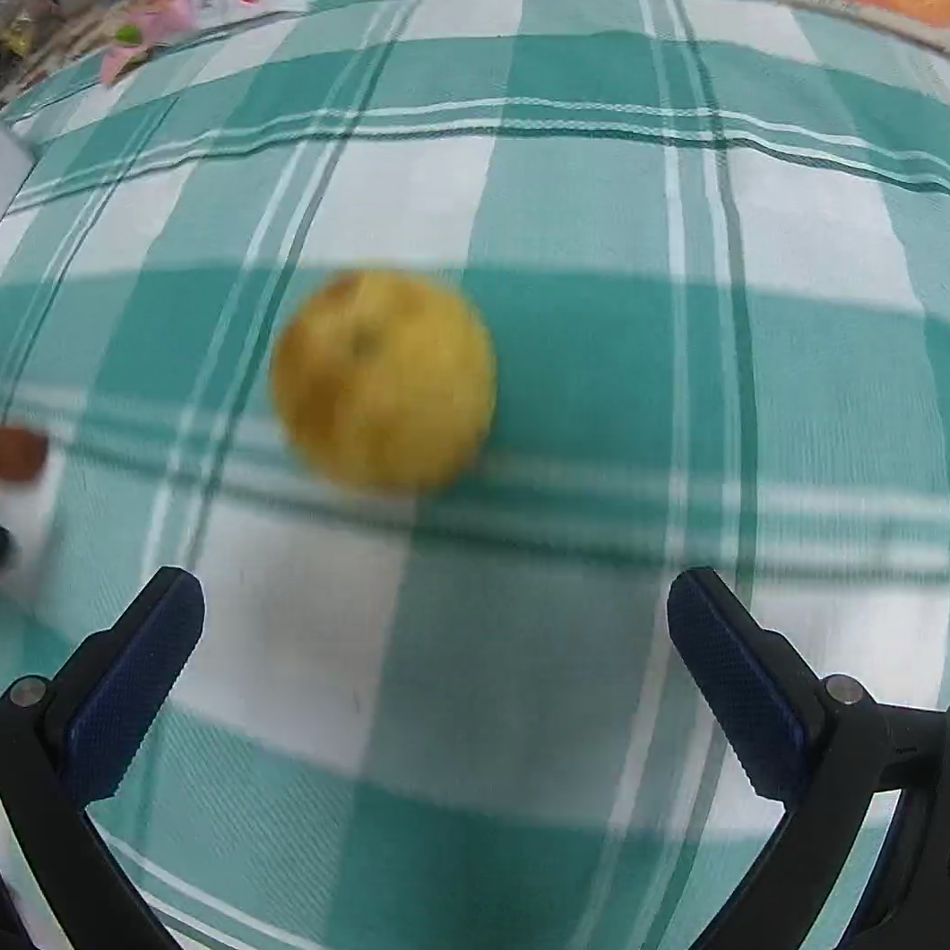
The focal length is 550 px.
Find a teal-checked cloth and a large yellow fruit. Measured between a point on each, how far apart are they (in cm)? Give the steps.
Teal-checked cloth: pixel (816, 340), depth ≈ 15.5 cm
Large yellow fruit: pixel (382, 372), depth ≈ 13.0 cm
Gap in the image plane ≈ 14.4 cm
Depth gap = 15.5 − 13.0 = 2.5 cm
Total distance = √(gap in the image plane² + depth gap²) = √(14.4² + 2.5²) = 14.6 cm
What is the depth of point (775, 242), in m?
0.172
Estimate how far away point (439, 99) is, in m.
0.246
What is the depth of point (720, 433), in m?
0.153
